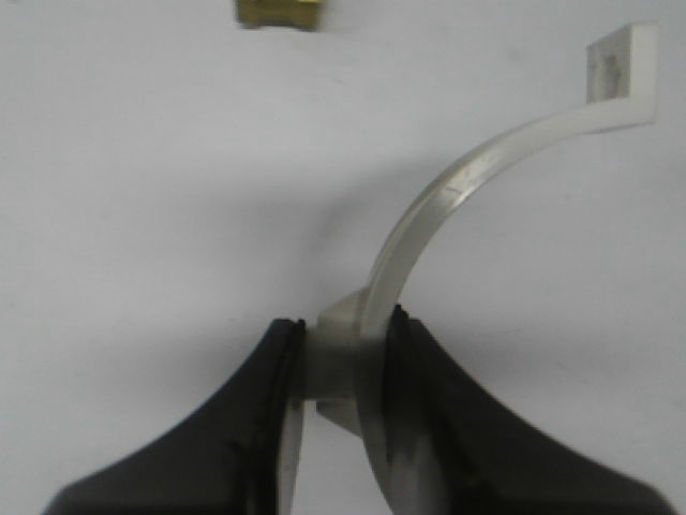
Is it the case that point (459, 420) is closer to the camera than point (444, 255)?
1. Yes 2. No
1. Yes
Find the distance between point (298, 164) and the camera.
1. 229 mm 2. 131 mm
1. 229 mm
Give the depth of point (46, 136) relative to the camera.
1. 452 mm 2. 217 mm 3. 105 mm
2. 217 mm
